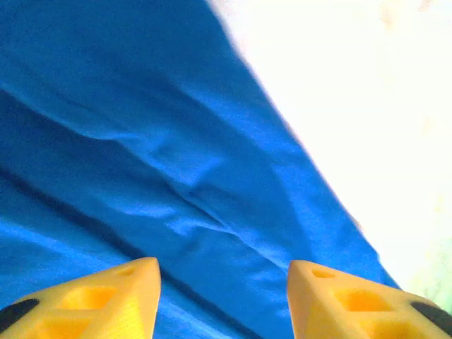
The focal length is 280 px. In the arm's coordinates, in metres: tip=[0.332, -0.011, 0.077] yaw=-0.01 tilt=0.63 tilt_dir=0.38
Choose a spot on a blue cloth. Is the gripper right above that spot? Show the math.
Blue cloth: pixel (176, 176)
Going straight down, the gripper lands at: (156, 215)
Gap right in the image ≈ 0.012 m
Gap up in the image ≈ 0.019 m
Image right, in the arm's axes = (cos(yaw), sin(yaw)) = (cos(-0.01), sin(-0.01)) = (1.000, -0.010)
Image up, in the arm's axes = (-sin(yaw), cos(yaw)) = (0.010, 1.000)
Move = gap right × image right + gap up × image up = 0.012 × (1.000, -0.010) + 0.019 × (0.010, 1.000) = (0.012, 0.019) m
Target = tip + move = (0.332, -0.011) + (0.012, 0.019) = (0.344, 0.008) m
Length of the move = √(0.012² + 0.019²) = 0.022 m
Lined up (within 0.02 m)? 0.022 ≥ 0.02, so no
